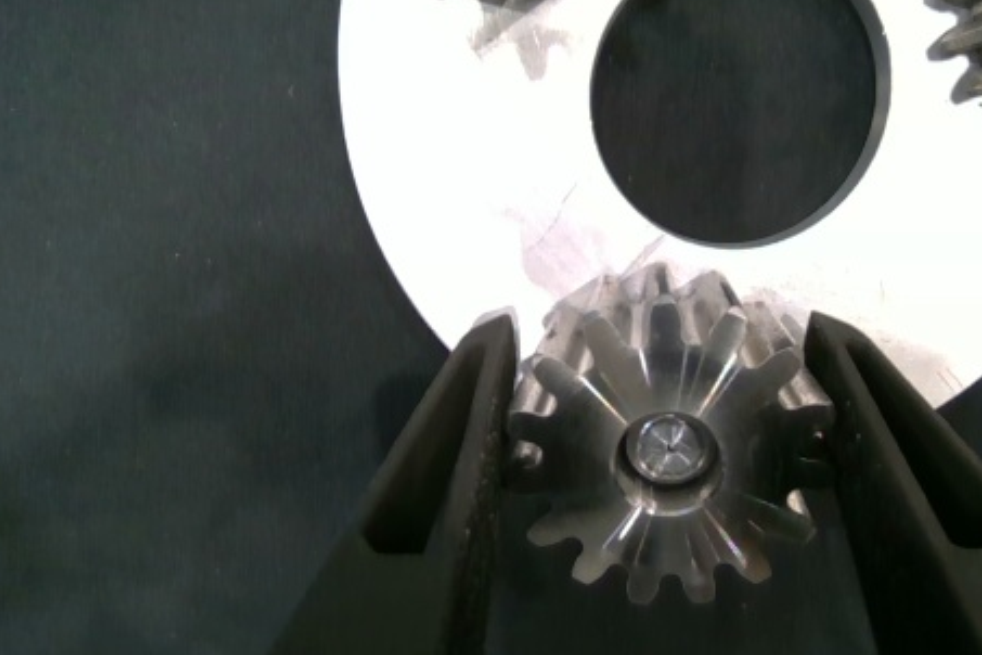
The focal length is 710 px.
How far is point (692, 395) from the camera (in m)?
0.100
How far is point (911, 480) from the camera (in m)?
0.085
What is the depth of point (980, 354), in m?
0.131
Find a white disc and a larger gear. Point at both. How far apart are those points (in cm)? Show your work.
White disc: pixel (941, 259), depth ≈ 12.6 cm
Larger gear: pixel (673, 411), depth ≈ 10.1 cm
Gap across the image ≈ 5.8 cm
Depth gap = 12.6 - 10.1 = 2.5 cm
Distance = √(gap across the image² + depth gap²) = √(5.8² + 2.5²) = 6.3 cm
